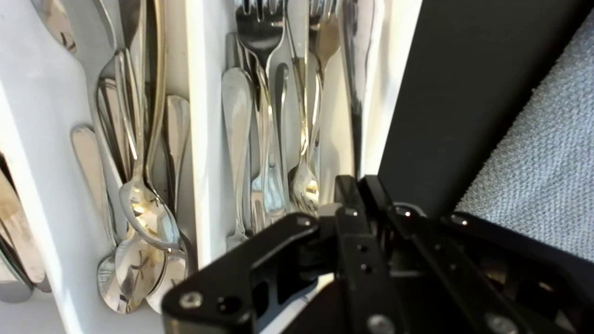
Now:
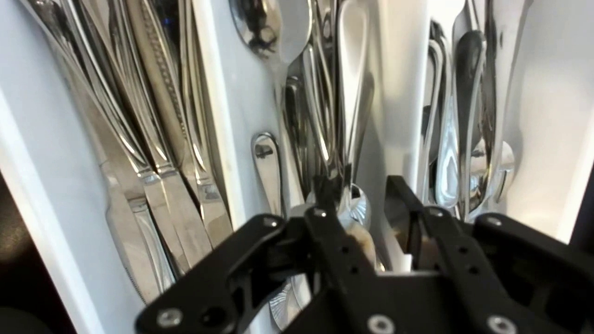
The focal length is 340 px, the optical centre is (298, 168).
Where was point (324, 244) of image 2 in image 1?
on the gripper
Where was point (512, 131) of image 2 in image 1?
[331, 159]
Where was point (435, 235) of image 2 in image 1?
on the gripper
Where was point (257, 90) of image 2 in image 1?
[72, 85]
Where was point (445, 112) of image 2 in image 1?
[261, 133]
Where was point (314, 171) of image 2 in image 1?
[133, 169]
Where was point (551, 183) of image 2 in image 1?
hidden
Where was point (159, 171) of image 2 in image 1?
out of view
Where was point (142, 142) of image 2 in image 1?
out of view
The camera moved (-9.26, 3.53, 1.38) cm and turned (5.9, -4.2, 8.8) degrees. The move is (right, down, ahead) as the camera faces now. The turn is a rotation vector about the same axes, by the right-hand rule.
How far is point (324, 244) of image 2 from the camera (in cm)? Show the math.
Match in image 1: it moves with the camera, so can't triangulate
Depth by eye: about 10.0 cm
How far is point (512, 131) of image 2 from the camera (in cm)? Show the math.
Match in image 1: (331, 159)
Lens distortion: small
Without the rotation = (331, 159) rotated by (-5.9, 4.2, -8.8) degrees = (357, 187)
Shift in x = 357 - 512 = -155 px
Pixels from centre = 357 - 298 = 59 px
Depth = (focal length * move right - pixels from centre * move ahead) / shift = (340 * (-9.26) - 59 * 1.38) / (-155) = (-3148.4 - 81.42) / (-155) = -3229.82 / (-155) = 20.8 cm
